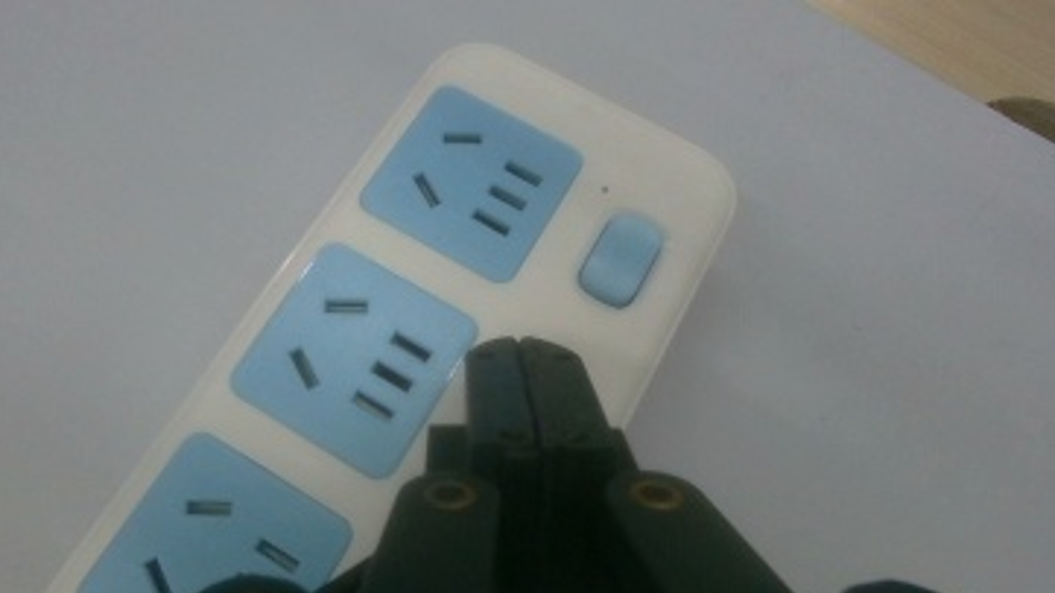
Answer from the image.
Work out how far the small blue switch seen at column 621, row 258 is from the strip seen at column 425, row 354.
[A] 4 centimetres
[B] 1 centimetre
[C] 2 centimetres
A
